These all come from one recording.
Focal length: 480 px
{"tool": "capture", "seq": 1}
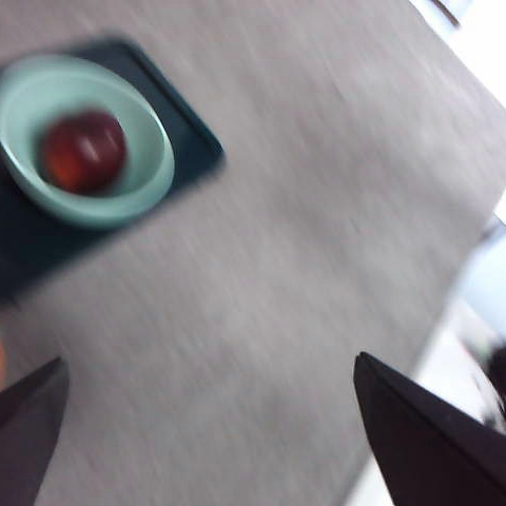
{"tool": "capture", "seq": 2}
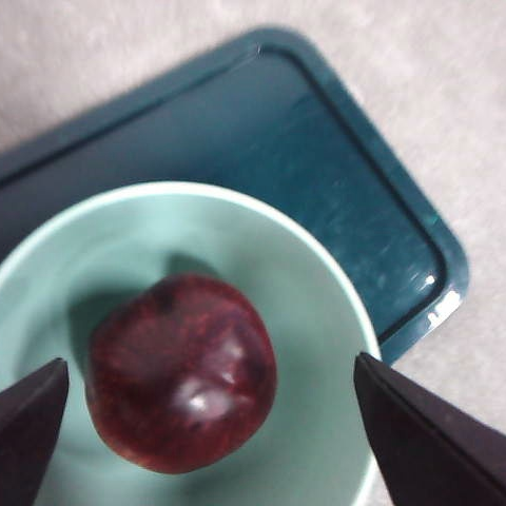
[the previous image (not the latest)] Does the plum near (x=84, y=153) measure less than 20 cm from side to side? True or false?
true
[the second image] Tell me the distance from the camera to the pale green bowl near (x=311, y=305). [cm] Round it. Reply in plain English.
16 cm or so.
